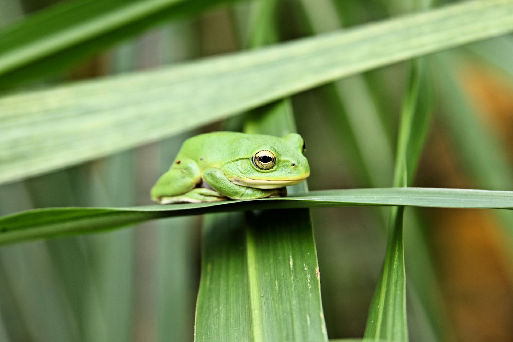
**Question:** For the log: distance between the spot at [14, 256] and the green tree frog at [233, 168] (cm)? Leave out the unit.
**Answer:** 7.3

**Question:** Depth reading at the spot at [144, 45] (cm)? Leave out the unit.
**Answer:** 14.3

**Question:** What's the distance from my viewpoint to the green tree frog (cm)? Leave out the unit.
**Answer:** 9.8

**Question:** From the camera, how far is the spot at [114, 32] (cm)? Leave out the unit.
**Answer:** 10.4

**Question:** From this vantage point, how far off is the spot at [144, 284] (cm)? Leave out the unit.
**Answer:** 11.8

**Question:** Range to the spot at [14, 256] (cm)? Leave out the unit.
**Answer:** 12.1

